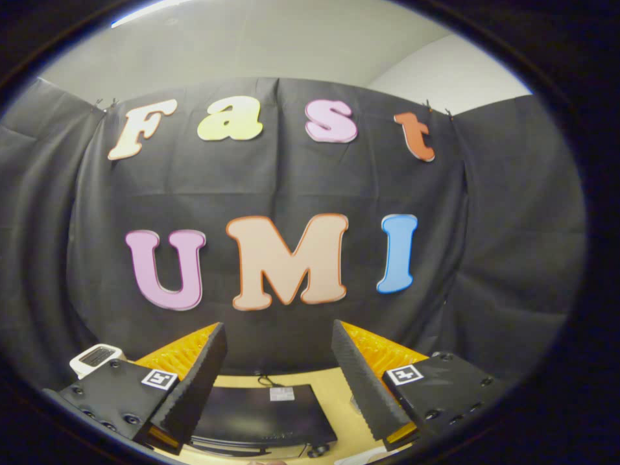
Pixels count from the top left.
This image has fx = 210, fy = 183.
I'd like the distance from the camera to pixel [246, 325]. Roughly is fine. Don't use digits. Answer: five hundred eighty-two millimetres
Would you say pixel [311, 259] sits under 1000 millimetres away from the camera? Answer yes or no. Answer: yes
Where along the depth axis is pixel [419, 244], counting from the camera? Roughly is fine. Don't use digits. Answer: seven hundred forty-eight millimetres
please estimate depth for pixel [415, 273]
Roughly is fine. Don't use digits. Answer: seven hundred forty-two millimetres
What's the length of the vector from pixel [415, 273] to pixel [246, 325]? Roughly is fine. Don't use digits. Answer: six hundred forty-six millimetres
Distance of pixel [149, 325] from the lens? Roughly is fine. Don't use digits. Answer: four hundred ninety-seven millimetres
